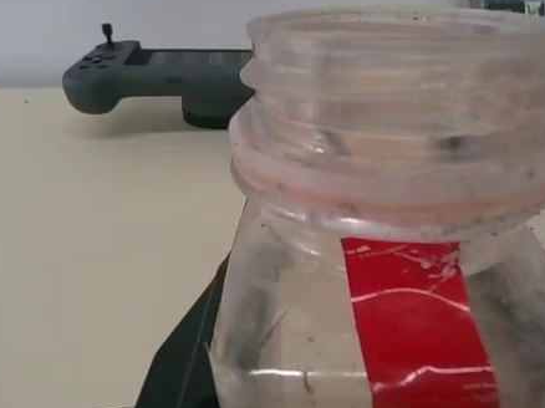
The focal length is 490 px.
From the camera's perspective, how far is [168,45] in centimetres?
50.4

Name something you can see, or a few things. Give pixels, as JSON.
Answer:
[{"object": "red label strip", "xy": [421, 353]}]

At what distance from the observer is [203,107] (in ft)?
1.354

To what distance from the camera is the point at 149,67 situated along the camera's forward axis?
38.3cm

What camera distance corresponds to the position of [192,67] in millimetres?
391

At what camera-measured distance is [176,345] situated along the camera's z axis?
7.3cm

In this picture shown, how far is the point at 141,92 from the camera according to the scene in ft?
1.265

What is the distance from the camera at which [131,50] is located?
16.22 inches

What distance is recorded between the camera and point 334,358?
63mm
